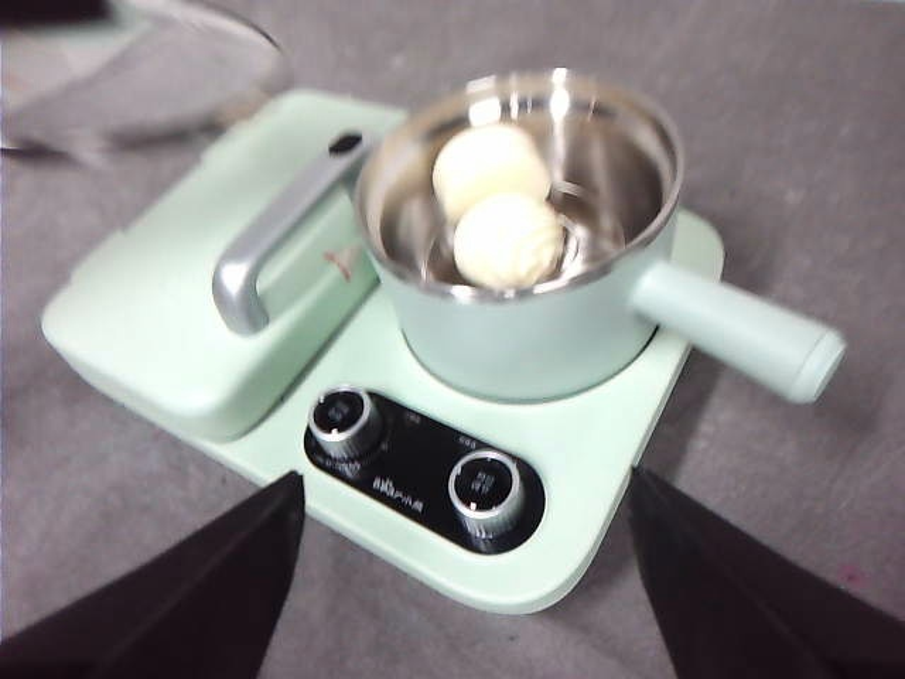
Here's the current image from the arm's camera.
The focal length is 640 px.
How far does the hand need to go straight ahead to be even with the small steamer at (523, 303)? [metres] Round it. 0.15 m
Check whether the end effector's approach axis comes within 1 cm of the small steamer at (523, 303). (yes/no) no
